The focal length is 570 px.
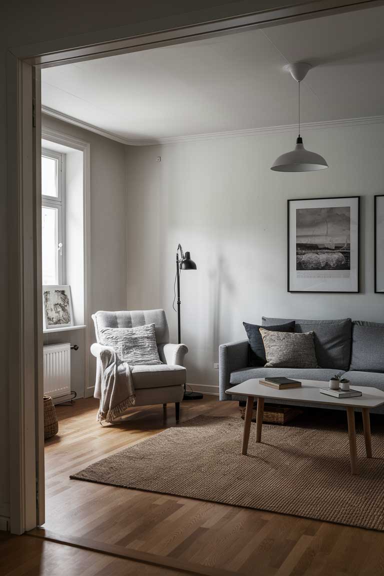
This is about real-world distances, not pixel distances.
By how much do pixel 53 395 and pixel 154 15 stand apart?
381 cm

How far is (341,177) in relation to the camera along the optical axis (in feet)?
18.3

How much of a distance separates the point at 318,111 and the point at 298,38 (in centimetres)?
171

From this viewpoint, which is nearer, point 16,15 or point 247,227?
point 16,15

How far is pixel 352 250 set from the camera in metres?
5.51

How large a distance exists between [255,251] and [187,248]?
804 mm

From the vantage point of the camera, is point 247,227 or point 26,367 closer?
point 26,367

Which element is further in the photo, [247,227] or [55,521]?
[247,227]

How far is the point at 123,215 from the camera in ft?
21.4

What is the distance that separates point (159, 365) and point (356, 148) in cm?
283

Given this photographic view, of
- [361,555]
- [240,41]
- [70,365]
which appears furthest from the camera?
[70,365]

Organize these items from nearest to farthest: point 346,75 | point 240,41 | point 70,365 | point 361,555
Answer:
point 361,555 → point 240,41 → point 346,75 → point 70,365

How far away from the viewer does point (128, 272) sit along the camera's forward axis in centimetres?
657

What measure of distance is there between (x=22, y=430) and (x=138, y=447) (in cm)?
152

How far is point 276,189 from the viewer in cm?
583

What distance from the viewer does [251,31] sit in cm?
349

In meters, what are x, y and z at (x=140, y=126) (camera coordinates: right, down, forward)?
(-0.52, -1.64, 5.75)

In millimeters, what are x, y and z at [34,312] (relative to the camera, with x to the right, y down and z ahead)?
(-764, 120, 2750)

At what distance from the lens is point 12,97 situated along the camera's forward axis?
2654 millimetres

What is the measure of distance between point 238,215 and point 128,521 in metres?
3.81

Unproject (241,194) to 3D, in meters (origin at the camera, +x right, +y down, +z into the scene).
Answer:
(0.52, -0.99, 5.98)

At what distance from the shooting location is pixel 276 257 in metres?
5.84

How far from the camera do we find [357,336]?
204 inches
